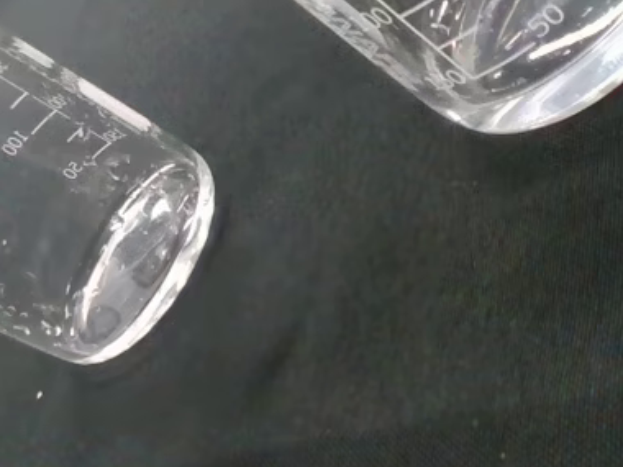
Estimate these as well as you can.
camera to the spot at [299, 54] distance pls
a: 0.551 m b: 0.259 m c: 0.378 m d: 0.178 m
-> b
camera to the spot at [482, 35] distance pls
a: 0.154 m b: 0.860 m c: 0.274 m d: 0.485 m
-> a
camera to the spot at [54, 295] distance pls
a: 0.555 m b: 0.255 m
-> b
